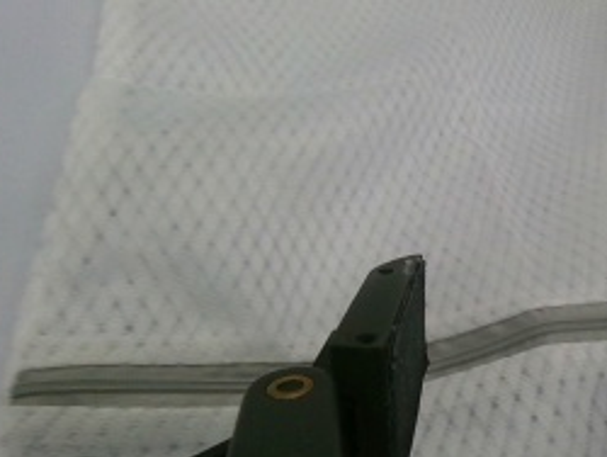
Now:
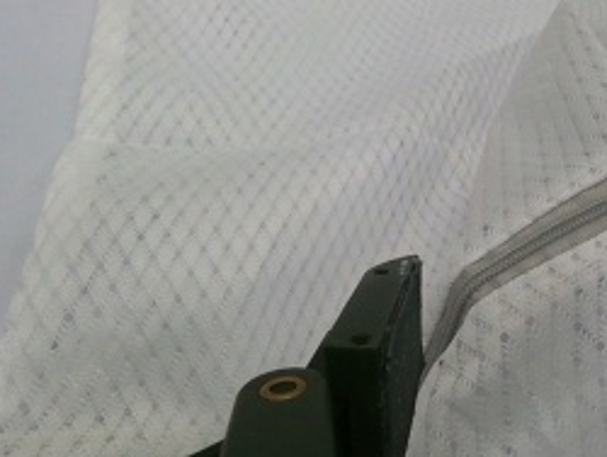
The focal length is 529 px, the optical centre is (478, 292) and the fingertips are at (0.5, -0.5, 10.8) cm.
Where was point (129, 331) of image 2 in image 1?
[154, 251]
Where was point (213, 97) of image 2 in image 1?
[223, 46]
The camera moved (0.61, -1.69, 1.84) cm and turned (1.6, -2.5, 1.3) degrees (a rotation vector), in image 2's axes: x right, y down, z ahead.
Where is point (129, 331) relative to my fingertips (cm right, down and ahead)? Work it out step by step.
Same point in image 1: (154, 251)
Lens distortion: small
Corrected for the turn = (154, 251) rotated by (-1.6, 2.5, -1.3) degrees = (185, 274)
Disparity in y = 274 - 331 = -57 px
Pixels from centre = 274 - 292 = -18 px
Depth = (focal length × move down - pixels from centre × move ahead) / disparity = (529 × (-1.69) - (-18) × 1.84) / (-57) = (-894.01 - (-33.12)) / (-57) = -860.89 / (-57) = 15.1 cm
Right of the camera = (x - centre x) × depth / focal length = (129 - 478) × 15.1 / 529 = -10.0 cm
Down from the camera = (y - centre y) × depth / focal length = (331 - 292) × 15.1 / 529 = 1.1 cm
From the fingertips = (right, down, depth) - fingertips = (-10.0, 1.1, 15.1) - (0.5, -0.5, 10.8) = (-10.5, 1.6, 4.3) cm
If I closed now, would that point be between the fingertips? no
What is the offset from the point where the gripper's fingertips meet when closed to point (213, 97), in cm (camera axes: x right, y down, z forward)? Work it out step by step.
Same point in image 1: (223, 46)
Lens distortion: small
Corrected for the turn = (223, 46) rotated by (-1.6, 2.5, -1.3) degrees = (249, 74)
Disparity in x = 249 - 213 = 36 px
Pixels from centre = 249 - 478 = -229 px
Depth = (focal length × move right - pixels from centre × move ahead) / disparity = (529 × 0.61 - (-229) × 1.84) / 36 = (322.69 - (-421.36)) / 36 = 744.05 / 36 = 20.7 cm
Right of the camera = (x - centre x) × depth / focal length = (213 - 478) × 20.7 / 529 = -10.4 cm
Down from the camera = (y - centre y) × depth / focal length = (97 - 292) × 20.7 / 529 = -7.6 cm
From the fingertips = (right, down, depth) - fingertips = (-10.4, -7.6, 20.7) - (0.5, -0.5, 10.8) = (-10.9, -7.1, 9.9) cm
If I closed now, would that point be between the fingertips? no
